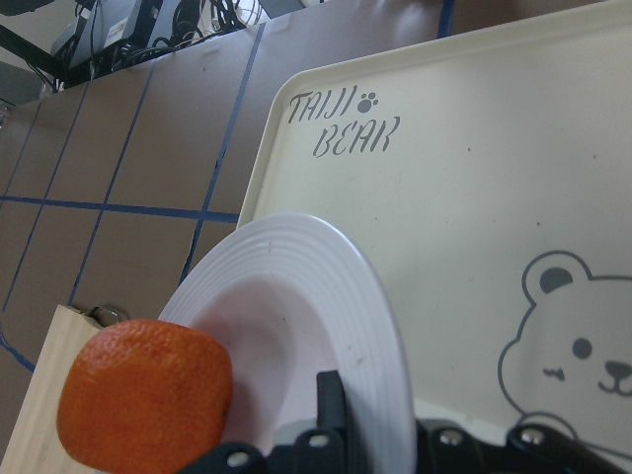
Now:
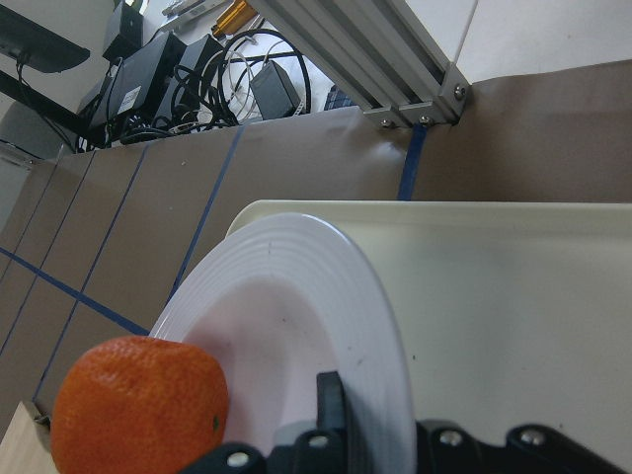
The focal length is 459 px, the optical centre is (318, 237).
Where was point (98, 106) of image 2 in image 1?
[76, 45]
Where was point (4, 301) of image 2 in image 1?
[5, 238]
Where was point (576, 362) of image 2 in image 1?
[603, 113]
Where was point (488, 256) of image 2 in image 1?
[524, 63]
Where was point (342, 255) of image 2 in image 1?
moved
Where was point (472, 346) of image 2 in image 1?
[519, 126]
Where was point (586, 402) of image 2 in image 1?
[613, 136]
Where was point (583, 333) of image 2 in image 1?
[606, 93]
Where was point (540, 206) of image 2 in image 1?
[565, 14]
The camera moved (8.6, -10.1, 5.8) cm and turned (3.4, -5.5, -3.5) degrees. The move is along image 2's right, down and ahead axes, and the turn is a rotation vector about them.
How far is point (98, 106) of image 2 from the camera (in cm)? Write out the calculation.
In image 1: (76, 45)
Lens distortion: small
Without the rotation = (76, 45) rotated by (-3.4, 5.5, 3.5) degrees = (145, 72)
Disparity in x = 145 - 98 = 47 px
Pixels from centre = 145 - 318 = -173 px
Depth = (focal length · move right - pixels from centre · move ahead) / disparity = (459 · 8.6 - (-173) · 5.8) / 47 = (3947.4 - (-1003.4)) / 47 = 4950.8 / 47 = 105.3 cm
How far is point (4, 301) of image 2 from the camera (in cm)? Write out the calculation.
In image 1: (5, 238)
Lens distortion: small
Without the rotation = (5, 238) rotated by (-3.4, 5.5, 3.5) degrees = (65, 248)
Disparity in x = 65 - 4 = 61 px
Pixels from centre = 65 - 318 = -253 px
Depth = (focal length · move right - pixels from centre · move ahead) / disparity = (459 · 8.6 - (-253) · 5.8) / 61 = (3947.4 - (-1467.4)) / 61 = 5414.8 / 61 = 88.8 cm
